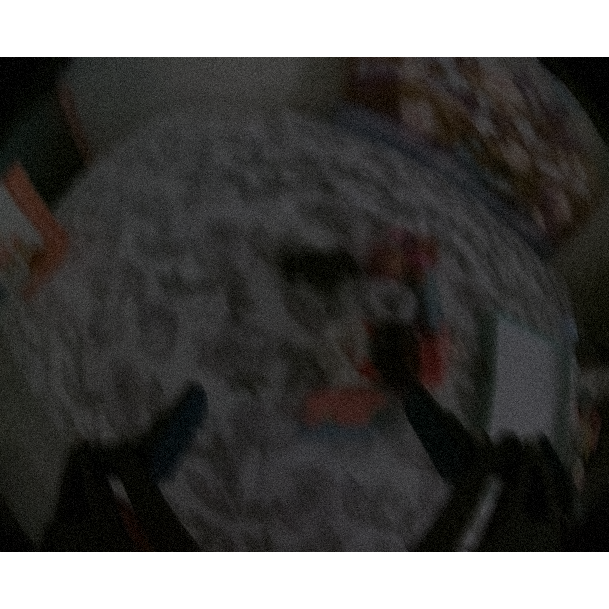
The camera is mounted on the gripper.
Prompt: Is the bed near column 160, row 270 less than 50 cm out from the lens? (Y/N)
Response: Y

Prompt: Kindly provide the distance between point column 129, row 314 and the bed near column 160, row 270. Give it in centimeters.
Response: About 6 cm

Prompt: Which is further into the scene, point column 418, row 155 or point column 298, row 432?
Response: Point column 418, row 155

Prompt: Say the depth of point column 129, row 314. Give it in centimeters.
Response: About 20 cm

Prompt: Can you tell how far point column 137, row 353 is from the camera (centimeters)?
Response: About 19 cm

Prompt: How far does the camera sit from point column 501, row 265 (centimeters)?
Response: About 29 cm

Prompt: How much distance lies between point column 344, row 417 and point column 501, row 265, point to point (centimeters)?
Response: About 36 cm

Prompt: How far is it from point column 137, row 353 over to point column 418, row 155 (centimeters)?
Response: About 54 cm

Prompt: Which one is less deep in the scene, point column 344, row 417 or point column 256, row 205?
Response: Point column 344, row 417

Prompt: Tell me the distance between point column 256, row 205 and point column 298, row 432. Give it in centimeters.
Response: About 25 cm

